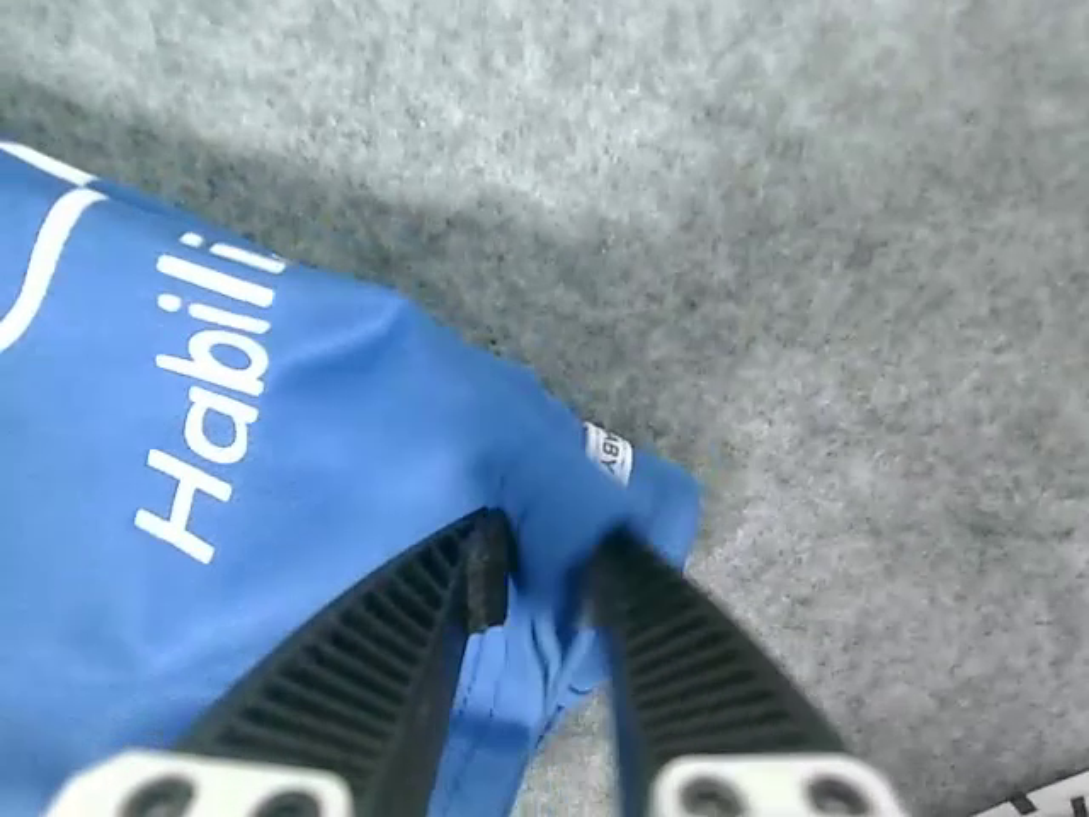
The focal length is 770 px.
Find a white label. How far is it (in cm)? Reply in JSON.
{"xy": [606, 446], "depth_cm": 15.0}
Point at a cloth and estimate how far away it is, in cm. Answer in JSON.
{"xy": [240, 424], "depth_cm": 14.5}
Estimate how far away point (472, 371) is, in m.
0.143
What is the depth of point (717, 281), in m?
0.163
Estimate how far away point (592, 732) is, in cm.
21.1
